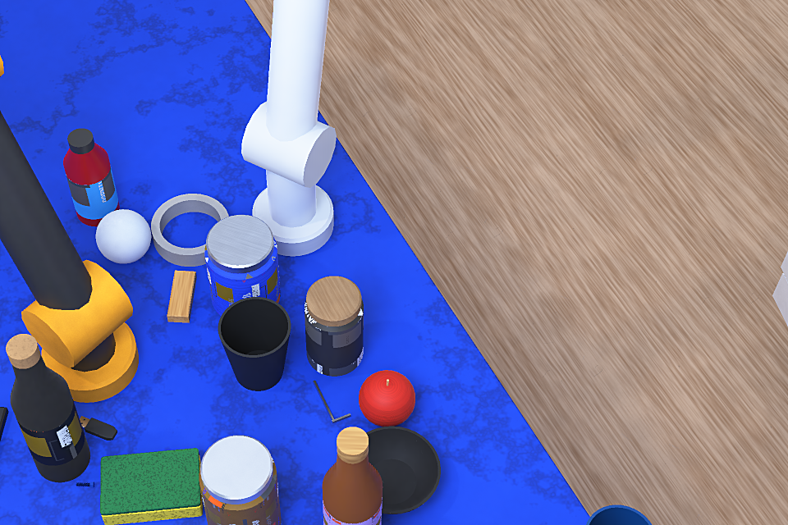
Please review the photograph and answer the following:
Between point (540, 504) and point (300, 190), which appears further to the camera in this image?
point (300, 190)

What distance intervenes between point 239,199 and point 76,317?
343mm

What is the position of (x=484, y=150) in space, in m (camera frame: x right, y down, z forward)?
(0.182, -0.225, 2.639)

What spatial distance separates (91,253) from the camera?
5.355ft

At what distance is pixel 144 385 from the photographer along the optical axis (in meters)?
1.52

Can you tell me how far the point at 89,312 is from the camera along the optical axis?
1416mm

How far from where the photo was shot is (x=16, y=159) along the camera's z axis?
4.287ft

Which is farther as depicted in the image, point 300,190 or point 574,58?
point 574,58

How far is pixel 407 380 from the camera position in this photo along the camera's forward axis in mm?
1480

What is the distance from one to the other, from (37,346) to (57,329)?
0.12 m

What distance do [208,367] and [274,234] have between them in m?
0.19

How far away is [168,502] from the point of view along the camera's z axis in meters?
1.40

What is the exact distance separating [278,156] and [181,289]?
0.21 meters

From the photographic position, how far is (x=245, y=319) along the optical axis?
59.31 inches

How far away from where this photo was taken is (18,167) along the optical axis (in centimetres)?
130.9

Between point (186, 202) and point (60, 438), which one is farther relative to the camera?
point (186, 202)

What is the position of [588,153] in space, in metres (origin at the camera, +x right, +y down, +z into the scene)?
(0.392, -0.219, 2.641)
